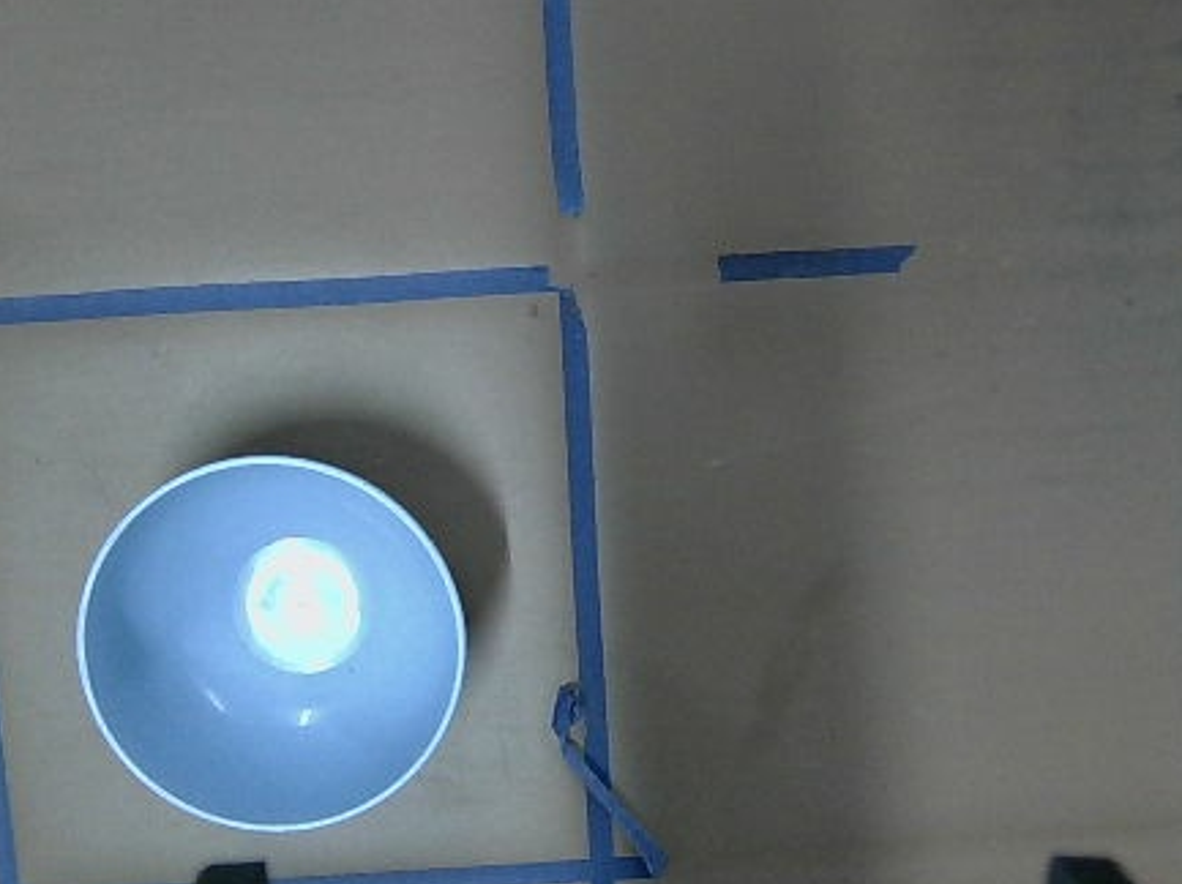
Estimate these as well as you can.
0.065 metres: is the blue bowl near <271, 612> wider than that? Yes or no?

yes

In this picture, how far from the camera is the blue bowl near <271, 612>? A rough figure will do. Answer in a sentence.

The blue bowl near <271, 612> has a depth from the camera of 19 inches.

